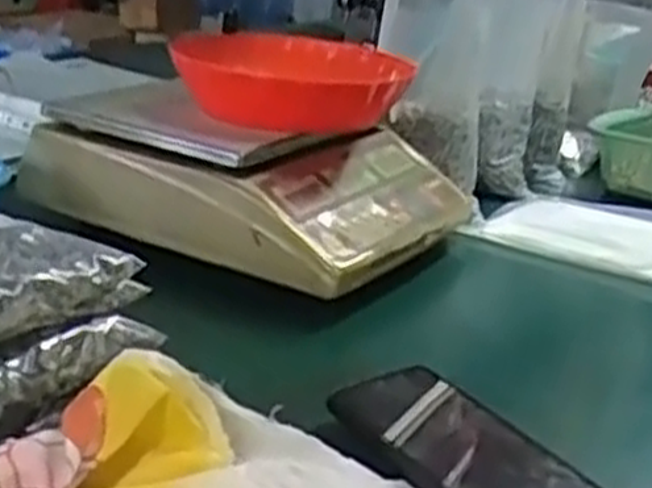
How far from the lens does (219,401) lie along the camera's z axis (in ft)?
1.800

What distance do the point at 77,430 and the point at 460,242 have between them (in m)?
0.518

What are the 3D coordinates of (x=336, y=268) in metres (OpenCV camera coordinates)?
(0.007, 0.018, 0.719)

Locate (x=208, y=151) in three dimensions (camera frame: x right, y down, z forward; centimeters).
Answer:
(-8.8, -6.9, 75.3)

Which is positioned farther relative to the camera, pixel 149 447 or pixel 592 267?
pixel 592 267

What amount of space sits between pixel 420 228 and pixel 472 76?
12.83 inches

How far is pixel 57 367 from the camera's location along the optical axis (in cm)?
52.2

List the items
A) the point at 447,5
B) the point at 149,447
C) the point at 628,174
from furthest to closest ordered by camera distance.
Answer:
the point at 628,174, the point at 447,5, the point at 149,447

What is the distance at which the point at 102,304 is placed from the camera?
568 millimetres

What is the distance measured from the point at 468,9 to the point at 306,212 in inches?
14.03

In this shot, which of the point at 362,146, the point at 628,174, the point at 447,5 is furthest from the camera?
the point at 628,174

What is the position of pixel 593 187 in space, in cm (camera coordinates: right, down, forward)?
(30.6, -6.5, 116.7)

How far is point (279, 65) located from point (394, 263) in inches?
9.75

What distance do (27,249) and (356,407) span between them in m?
0.208

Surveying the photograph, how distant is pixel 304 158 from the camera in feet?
2.582

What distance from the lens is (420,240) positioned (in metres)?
0.827

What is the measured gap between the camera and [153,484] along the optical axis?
482 millimetres

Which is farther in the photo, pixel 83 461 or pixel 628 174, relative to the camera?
pixel 628 174

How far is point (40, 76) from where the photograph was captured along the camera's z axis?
1.279 metres

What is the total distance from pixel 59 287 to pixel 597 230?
59.5 cm

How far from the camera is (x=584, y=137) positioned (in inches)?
46.34

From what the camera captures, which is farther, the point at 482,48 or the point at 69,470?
the point at 482,48

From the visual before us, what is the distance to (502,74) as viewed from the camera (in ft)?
3.615
